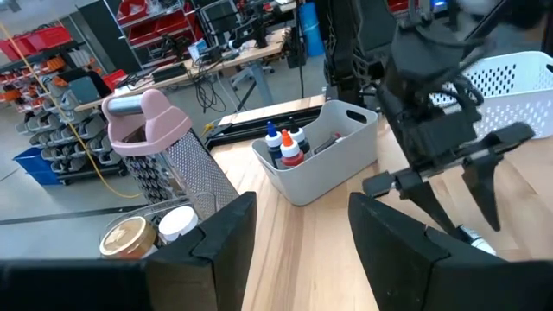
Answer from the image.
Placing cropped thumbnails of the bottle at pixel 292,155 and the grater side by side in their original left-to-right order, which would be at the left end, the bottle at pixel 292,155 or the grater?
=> the grater
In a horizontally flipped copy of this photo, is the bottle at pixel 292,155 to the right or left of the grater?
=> left
